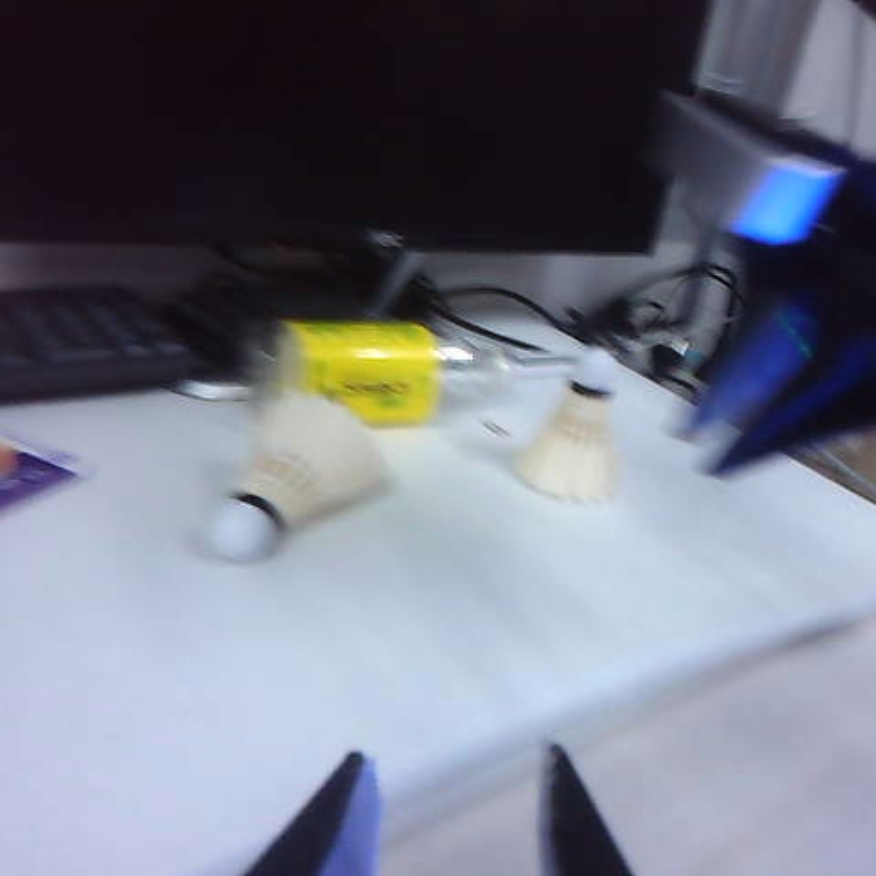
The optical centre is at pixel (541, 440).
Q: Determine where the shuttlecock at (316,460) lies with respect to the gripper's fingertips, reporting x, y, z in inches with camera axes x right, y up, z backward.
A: (-3.8, 1.1, -11.6)
